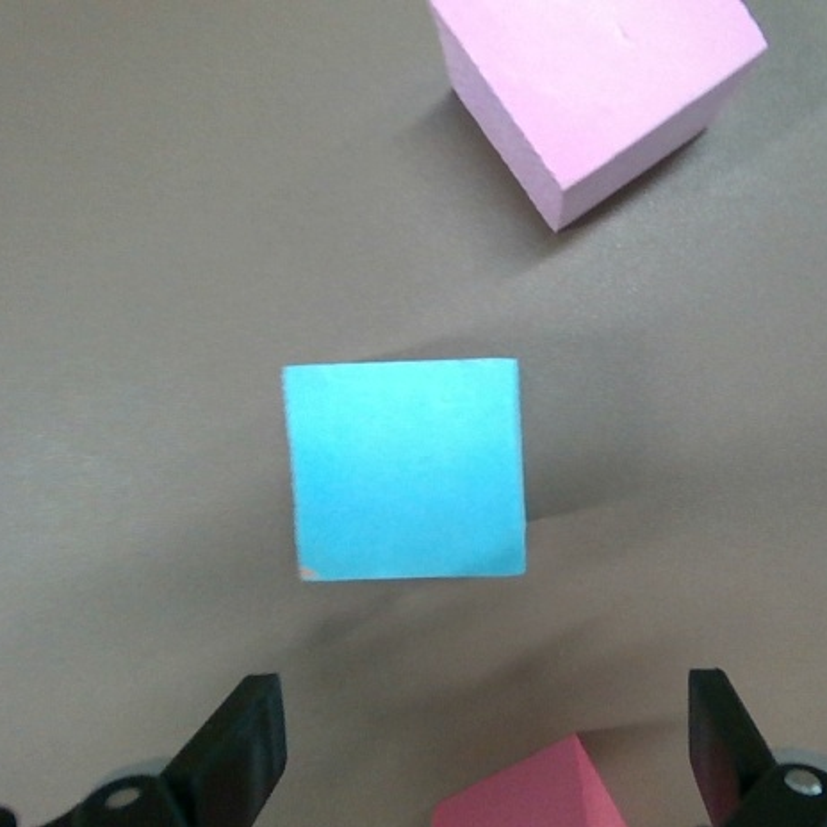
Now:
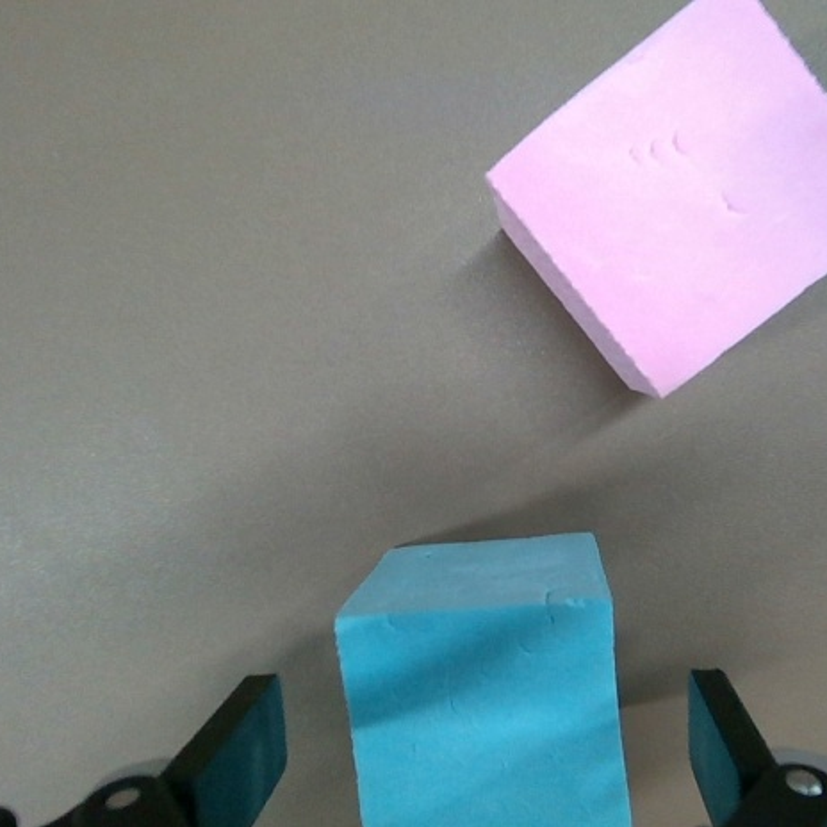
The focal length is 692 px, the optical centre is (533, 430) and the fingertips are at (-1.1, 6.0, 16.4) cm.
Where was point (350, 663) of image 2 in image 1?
[293, 406]
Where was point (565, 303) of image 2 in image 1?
[494, 139]
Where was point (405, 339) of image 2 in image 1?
[361, 181]
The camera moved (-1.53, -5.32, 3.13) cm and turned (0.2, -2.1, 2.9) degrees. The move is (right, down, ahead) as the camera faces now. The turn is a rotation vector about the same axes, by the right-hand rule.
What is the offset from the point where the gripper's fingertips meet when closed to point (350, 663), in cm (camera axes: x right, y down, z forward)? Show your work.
Match in image 1: (293, 406)
Lens distortion: small
With the camera's turn undone = (293, 406) rotated by (-0.2, 2.1, -2.9) degrees = (320, 420)
Disparity in y = 420 - 663 = -243 px
Pixels from centre = 420 - 430 = -10 px
Depth = (focal length × move down - pixels from centre × move ahead) / disparity = (692 × (-5.32) - (-10) × 3.13) / (-243) = (-3681.44 - (-31.3)) / (-243) = -3650.14 / (-243) = 15.0 cm
Right of the camera = (x - centre x) × depth / focal length = (350 - 533) × 15.0 / 692 = -4.0 cm
Down from the camera = (y - centre y) × depth / focal length = (663 - 430) × 15.0 / 692 = 5.1 cm
From the fingertips = (right, down, depth) - fingertips = (-4.0, 5.1, 15.0) - (-1.1, 6.0, 16.4) = (-2.9, -0.9, -1.4) cm
Would the fingertips close on that exact spot? maybe
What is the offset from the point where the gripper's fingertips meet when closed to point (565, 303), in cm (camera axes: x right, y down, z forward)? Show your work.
Match in image 1: (494, 139)
Lens distortion: small
With the camera's turn undone = (494, 139) rotated by (-0.2, 2.1, -2.9) degrees = (505, 144)
Disparity in y = 144 - 303 = -159 px
Pixels from centre = 144 - 430 = -286 px
Depth = (focal length × move down - pixels from centre × move ahead) / disparity = (692 × (-5.32) - (-286) × 3.13) / (-159) = (-3681.44 - (-895.18)) / (-159) = -2786.26 / (-159) = 17.5 cm
Right of the camera = (x - centre x) × depth / focal length = (565 - 533) × 17.5 / 692 = 0.8 cm
Down from the camera = (y - centre y) × depth / focal length = (303 - 430) × 17.5 / 692 = -3.2 cm
From the fingertips = (right, down, depth) - fingertips = (0.8, -3.2, 17.5) - (-1.1, 6.0, 16.4) = (1.9, -9.2, 1.1) cm
Would the fingertips close on that exact spot? no
